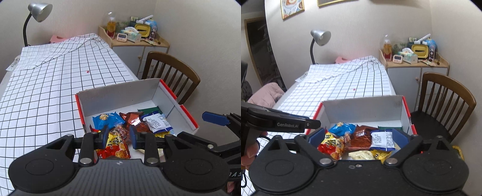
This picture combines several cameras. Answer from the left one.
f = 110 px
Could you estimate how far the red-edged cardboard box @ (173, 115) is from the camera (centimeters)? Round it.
Approximately 34 cm.
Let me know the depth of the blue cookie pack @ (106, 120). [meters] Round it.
I'd say 0.31 m.
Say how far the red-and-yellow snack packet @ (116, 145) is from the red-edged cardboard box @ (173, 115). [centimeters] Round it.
Around 21 cm, point to point.
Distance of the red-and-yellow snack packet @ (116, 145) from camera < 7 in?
no
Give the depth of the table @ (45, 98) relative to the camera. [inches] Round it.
15 in, roughly.
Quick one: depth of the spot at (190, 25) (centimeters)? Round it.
Roughly 67 cm.
